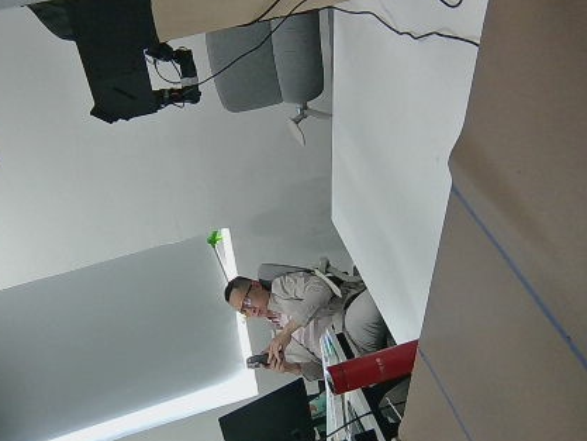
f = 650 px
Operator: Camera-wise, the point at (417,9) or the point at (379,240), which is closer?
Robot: The point at (417,9)
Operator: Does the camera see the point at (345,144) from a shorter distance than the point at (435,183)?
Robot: No
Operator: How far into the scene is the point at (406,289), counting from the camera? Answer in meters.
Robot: 1.45 metres
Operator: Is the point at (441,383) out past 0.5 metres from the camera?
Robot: Yes
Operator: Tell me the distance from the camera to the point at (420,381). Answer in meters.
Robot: 1.21 metres
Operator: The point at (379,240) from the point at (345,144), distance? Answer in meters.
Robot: 0.25 metres
